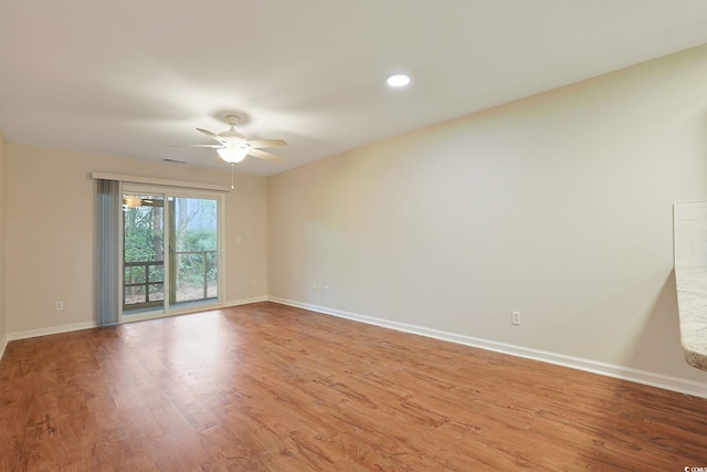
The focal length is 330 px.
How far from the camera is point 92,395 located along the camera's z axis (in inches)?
101

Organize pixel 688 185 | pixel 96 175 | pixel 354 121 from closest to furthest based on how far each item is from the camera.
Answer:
1. pixel 688 185
2. pixel 354 121
3. pixel 96 175

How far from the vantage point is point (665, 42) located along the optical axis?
2.31m

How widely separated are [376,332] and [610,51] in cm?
355

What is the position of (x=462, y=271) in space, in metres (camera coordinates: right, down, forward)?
(1.21, 0.39, 3.64)

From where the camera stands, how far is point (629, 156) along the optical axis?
8.63 ft

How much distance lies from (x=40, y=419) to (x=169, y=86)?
8.63 ft

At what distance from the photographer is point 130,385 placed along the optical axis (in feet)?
9.02

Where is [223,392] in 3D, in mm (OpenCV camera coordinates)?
(-1019, 1231, 2576)

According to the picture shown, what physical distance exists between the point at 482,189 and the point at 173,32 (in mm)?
2985

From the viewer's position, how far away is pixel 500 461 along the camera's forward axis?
1.73 meters

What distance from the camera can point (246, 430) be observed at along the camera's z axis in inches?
81.0

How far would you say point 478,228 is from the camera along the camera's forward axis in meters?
3.51

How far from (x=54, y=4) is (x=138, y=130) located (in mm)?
2184

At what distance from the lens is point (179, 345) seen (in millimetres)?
3814

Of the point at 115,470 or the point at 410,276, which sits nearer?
the point at 115,470

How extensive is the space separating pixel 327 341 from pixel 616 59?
12.3 ft

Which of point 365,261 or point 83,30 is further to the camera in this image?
point 365,261

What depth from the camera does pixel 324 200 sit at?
5383 millimetres

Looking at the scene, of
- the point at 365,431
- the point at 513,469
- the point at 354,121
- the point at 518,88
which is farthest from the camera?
the point at 354,121

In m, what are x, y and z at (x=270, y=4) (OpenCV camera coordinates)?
(-0.47, -1.31, 1.87)

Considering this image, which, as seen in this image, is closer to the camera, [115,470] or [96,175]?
[115,470]

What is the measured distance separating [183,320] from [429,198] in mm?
4105
